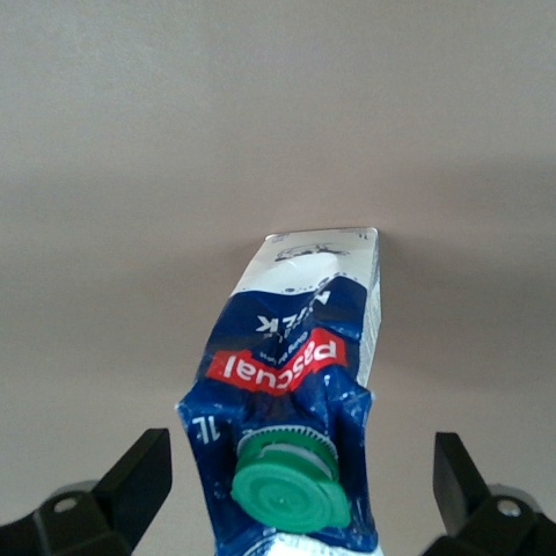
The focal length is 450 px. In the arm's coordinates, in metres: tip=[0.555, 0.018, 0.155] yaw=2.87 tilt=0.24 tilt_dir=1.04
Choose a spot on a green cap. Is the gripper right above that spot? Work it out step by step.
Green cap: pixel (289, 489)
Where the gripper would land: (306, 442)
Error right in the picture ≈ 0.000 m
Error up in the picture ≈ 0.016 m (measured in the arm's xy plane; from this camera angle, the point appears below the landing spot)
Picture right, in the arm's axes = (cos(yaw), sin(yaw)) = (cos(2.87), sin(2.87)) = (-0.963, 0.268)
Picture up, in the arm's axes = (-sin(yaw), cos(yaw)) = (-0.268, -0.963)
Move = error right * picture right + error up * picture up = 0.000 * (-0.963, 0.268) + 0.016 * (-0.268, -0.963) = (-0.004, -0.015) m
Goal = tip + move = (0.555, 0.018) + (-0.004, -0.015) = (0.551, 0.003) m
Length of the move = sqrt((-0.004)^2 + (-0.015)^2) = 0.016 m
Lined up (within 0.02 m)? 0.016 < 0.02, so yes
